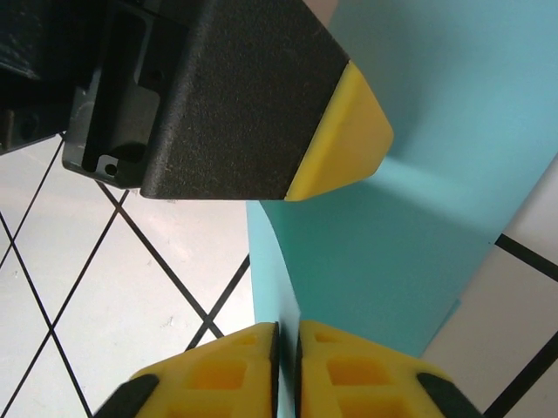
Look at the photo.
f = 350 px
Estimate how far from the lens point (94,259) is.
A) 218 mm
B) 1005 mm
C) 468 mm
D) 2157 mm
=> A
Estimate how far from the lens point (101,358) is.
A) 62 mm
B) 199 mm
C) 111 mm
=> B
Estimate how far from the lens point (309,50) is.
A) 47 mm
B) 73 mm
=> B
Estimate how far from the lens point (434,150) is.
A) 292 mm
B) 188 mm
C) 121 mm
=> C
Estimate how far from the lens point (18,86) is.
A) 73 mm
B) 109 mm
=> A
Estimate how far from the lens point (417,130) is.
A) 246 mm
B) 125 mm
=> B
